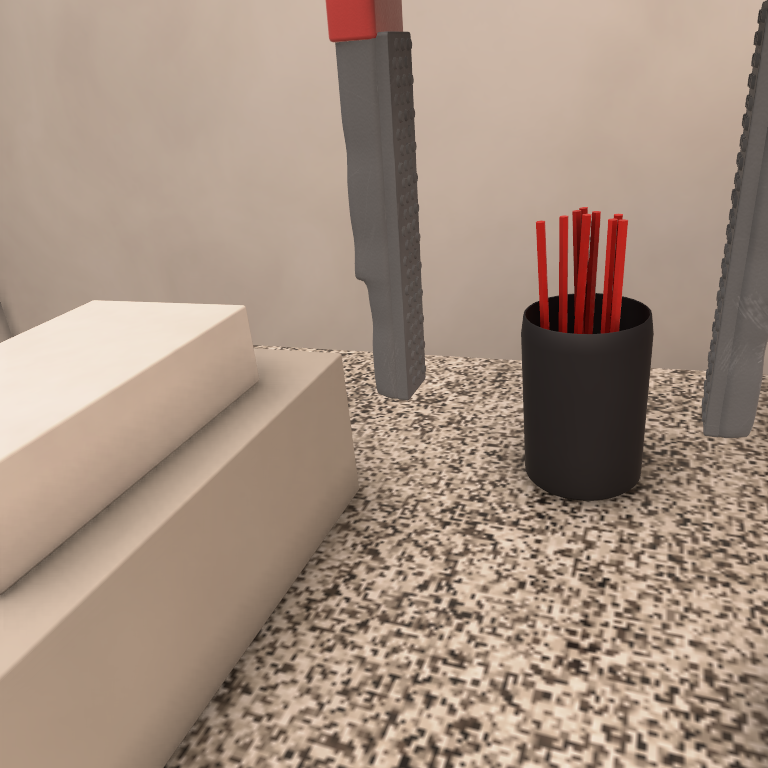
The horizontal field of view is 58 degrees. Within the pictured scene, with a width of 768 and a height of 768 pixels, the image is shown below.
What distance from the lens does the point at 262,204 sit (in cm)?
145.4

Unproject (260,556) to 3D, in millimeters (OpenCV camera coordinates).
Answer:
(-81, 114, 456)

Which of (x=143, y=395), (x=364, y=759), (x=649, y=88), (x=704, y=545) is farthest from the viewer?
(x=649, y=88)

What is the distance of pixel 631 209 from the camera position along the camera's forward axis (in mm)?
1199

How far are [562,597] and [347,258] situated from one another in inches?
42.10

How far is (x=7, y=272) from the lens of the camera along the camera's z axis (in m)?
1.809

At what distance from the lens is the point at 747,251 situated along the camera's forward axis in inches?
6.20

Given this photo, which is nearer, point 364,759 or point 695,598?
point 364,759

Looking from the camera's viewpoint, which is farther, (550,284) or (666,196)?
(550,284)

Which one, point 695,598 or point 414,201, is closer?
point 414,201

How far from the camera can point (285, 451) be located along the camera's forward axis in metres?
0.478

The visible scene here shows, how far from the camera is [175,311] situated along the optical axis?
493 mm

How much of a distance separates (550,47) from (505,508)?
88.8cm

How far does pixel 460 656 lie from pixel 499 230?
3.267 feet

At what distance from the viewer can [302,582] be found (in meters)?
0.504

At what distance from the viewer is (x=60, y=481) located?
1.139 ft

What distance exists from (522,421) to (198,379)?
14.04 inches

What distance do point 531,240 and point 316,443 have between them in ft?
2.902

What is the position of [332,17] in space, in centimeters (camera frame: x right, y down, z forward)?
(-1.2, -8.9, 16.8)

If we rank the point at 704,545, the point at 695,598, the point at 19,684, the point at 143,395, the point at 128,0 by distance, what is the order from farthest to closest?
the point at 128,0
the point at 704,545
the point at 695,598
the point at 143,395
the point at 19,684

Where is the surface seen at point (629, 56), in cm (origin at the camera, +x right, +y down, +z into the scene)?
(39.1, -52.1, 110.3)

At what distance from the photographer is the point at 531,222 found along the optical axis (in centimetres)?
126.9

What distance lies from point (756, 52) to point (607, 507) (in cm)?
44.5
